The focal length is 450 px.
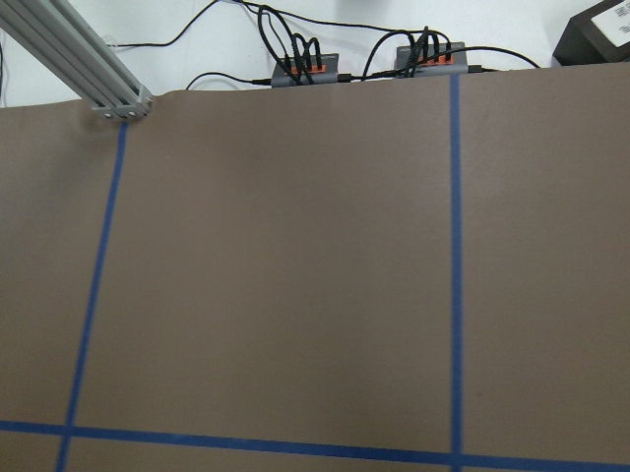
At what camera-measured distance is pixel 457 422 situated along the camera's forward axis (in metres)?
0.417

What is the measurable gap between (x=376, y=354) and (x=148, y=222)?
0.980 ft

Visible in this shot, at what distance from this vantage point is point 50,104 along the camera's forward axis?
1.983 feet

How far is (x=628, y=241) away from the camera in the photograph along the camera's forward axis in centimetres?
43.5

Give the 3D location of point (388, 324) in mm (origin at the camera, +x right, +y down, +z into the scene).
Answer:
(72, 90, 451)

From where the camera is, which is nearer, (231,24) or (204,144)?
(204,144)

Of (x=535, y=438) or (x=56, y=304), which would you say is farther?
(x=56, y=304)

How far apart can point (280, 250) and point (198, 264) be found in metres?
0.094

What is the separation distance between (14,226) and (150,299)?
0.214m

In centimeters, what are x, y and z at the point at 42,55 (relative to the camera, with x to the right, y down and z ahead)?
(-28.1, -18.5, 46.6)

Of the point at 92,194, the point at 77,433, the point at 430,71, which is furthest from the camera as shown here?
the point at 430,71

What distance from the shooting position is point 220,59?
2.326ft

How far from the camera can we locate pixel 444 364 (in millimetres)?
432

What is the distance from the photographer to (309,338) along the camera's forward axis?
46.1cm

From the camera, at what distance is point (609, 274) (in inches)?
16.91

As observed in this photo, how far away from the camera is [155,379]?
476 millimetres

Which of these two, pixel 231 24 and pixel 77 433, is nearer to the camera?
pixel 77 433

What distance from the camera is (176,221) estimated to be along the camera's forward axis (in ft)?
1.717

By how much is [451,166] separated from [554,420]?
0.261m

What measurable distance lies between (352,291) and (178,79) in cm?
46.6

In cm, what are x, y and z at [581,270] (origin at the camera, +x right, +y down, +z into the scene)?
(25.5, 3.5, 43.5)

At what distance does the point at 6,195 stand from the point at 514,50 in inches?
27.47

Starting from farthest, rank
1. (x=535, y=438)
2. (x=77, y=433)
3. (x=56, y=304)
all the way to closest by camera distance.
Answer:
(x=56, y=304), (x=77, y=433), (x=535, y=438)
